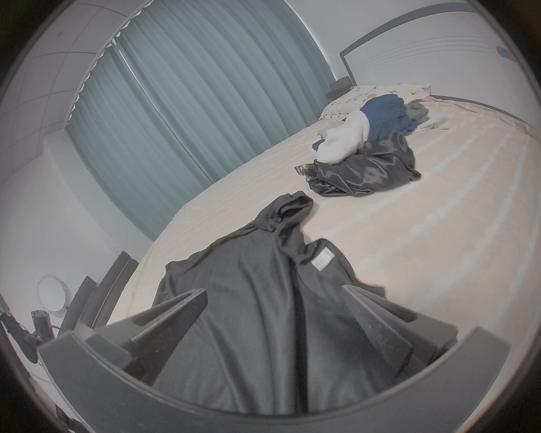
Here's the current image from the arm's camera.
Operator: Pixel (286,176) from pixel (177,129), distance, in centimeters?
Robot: 149.7 centimeters
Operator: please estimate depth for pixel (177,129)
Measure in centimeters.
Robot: 124.6 centimeters
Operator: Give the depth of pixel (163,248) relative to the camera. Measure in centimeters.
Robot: 69.7 centimeters
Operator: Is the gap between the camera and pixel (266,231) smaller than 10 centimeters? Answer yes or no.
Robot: No
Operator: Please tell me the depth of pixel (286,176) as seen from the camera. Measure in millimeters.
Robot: 494 millimeters
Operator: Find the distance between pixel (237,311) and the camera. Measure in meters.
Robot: 0.200 meters
